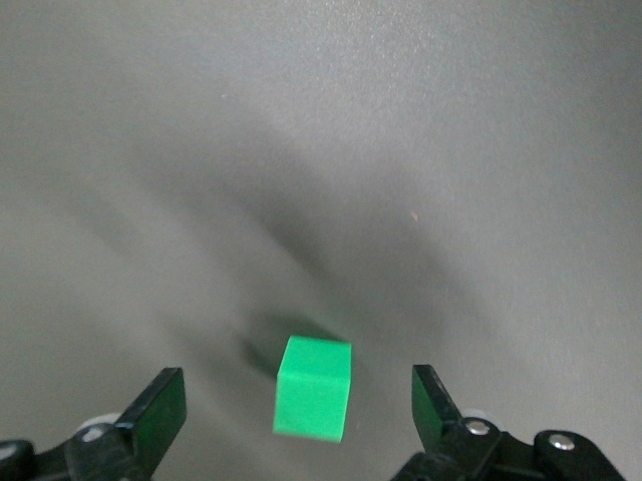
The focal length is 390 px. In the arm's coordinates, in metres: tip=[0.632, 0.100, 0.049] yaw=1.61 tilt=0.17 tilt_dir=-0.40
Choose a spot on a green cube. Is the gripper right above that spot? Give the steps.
Green cube: pixel (313, 380)
Spot straight below the gripper: (310, 342)
Offset right in the picture ≈ 0.004 m
Offset up in the picture ≈ -0.008 m
Picture right, in the arm's axes = (cos(yaw), sin(yaw)) = (cos(1.61), sin(1.61)) = (-0.039, 0.999)
Picture up, in the arm's axes = (-sin(yaw), cos(yaw)) = (-0.999, -0.039)
Move = offset right × picture right + offset up × picture up = 0.004 × (-0.039, 0.999) + (-0.008) × (-0.999, -0.039) = (0.008, 0.004) m
Target = tip + move = (0.632, 0.100) + (0.008, 0.004) = (0.640, 0.104) m
Distance to move = √(0.008² + 0.004²) = 0.009 m
Lined up (within 0.02 m)? 0.009 < 0.02, so yes
